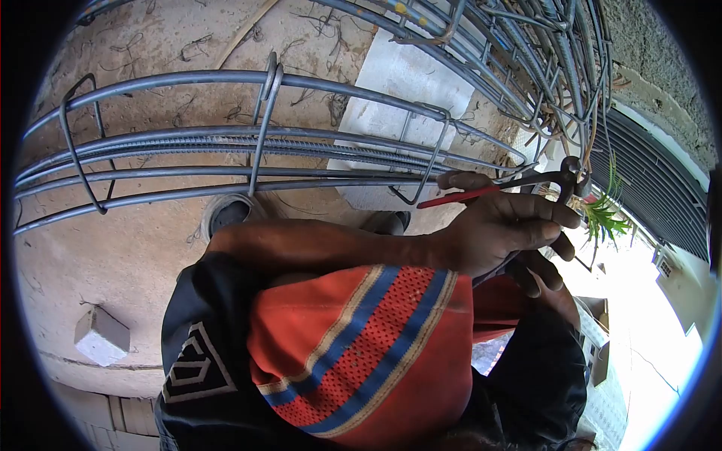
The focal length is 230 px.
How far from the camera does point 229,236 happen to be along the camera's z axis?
190 mm

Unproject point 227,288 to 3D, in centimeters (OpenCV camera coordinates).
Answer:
(-10.3, 4.7, 14.0)

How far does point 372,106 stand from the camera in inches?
11.19

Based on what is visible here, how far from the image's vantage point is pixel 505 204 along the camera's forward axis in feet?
0.520

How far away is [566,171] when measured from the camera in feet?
0.444

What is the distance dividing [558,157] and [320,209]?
50.57 inches

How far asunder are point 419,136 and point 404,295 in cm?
31.9

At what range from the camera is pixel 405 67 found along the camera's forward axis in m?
0.261

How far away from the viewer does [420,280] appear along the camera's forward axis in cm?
9.7

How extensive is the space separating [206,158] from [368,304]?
31.7 cm

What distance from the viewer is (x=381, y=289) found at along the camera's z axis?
0.313ft

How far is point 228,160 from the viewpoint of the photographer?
0.929 ft

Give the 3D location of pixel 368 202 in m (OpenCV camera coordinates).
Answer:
(-0.002, -0.035, 0.377)

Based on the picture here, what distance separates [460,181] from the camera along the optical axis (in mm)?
219

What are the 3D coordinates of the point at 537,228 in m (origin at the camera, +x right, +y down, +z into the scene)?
(0.121, 0.004, 0.136)
